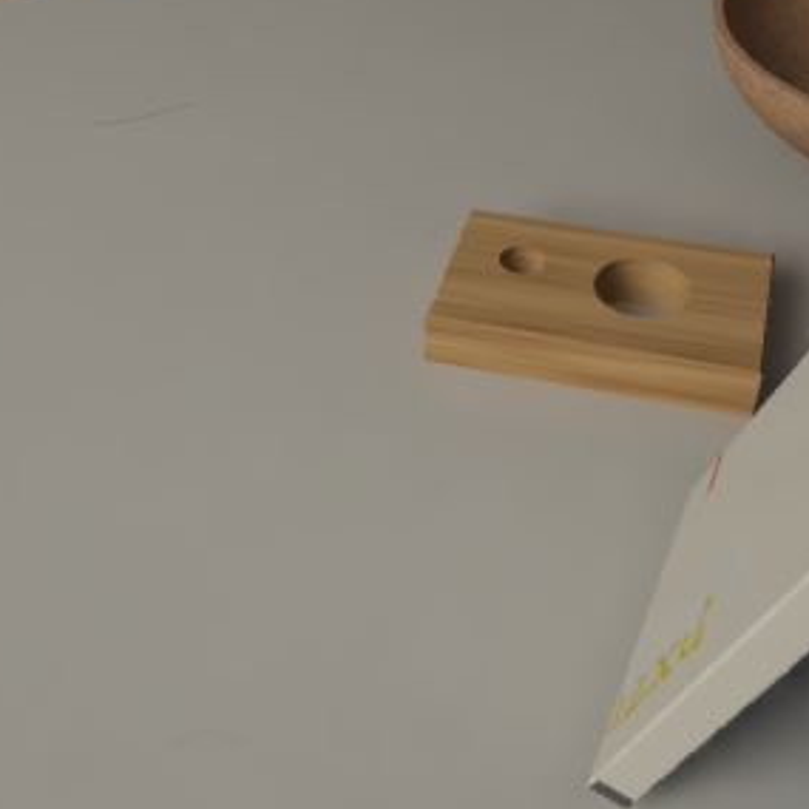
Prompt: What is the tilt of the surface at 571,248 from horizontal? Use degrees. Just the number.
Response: 0

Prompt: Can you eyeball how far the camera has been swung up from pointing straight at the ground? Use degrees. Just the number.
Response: 47

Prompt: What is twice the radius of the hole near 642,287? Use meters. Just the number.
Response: 0.019

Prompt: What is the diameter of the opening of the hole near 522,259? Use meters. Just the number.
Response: 0.009

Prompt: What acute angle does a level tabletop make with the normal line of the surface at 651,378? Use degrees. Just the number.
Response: 0

